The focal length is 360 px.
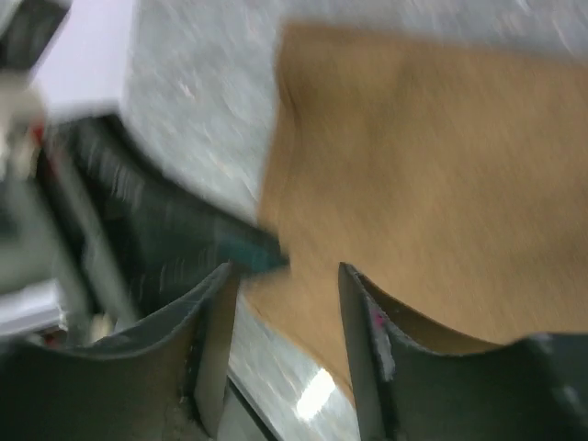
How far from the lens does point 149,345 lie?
0.069 metres

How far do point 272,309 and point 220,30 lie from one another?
25.1cm

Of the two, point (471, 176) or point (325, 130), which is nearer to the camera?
point (471, 176)

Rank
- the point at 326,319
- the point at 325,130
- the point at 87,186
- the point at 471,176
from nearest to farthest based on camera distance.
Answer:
the point at 87,186 < the point at 471,176 < the point at 325,130 < the point at 326,319

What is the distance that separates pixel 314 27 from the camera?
246 millimetres

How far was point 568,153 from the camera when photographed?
0.538 ft

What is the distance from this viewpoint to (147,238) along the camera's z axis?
0.533 ft

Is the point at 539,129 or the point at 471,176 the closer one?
the point at 539,129

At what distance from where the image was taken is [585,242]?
165 mm

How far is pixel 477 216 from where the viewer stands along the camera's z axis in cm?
19.5

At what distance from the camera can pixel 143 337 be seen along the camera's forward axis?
7.6 centimetres

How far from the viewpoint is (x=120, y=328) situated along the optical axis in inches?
6.38

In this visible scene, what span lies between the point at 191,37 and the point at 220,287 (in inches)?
12.24

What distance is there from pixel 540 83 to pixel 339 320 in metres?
0.192

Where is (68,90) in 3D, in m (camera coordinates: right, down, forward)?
(-0.302, -0.177, 0.480)

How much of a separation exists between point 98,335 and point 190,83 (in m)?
0.270

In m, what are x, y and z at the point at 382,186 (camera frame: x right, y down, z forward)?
(0.058, -0.023, 0.230)

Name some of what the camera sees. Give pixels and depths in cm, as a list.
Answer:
- napkin (423, 184): 21.3 cm
